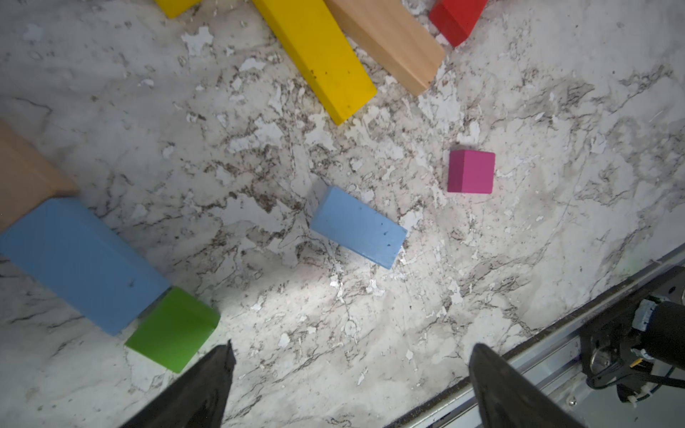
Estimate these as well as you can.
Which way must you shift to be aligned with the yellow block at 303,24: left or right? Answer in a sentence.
I'd say left.

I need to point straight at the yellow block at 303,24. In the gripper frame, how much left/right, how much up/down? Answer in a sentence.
The in-plane displacement from the gripper axis to the yellow block at 303,24 amounts to 24 millimeters to the left and 118 millimeters up.

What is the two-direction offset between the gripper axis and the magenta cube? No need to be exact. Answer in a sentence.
That's 94 millimeters to the right and 40 millimeters up.

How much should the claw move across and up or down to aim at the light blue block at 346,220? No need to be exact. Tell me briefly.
Roughly 0 millimeters to the right and 18 millimeters up.

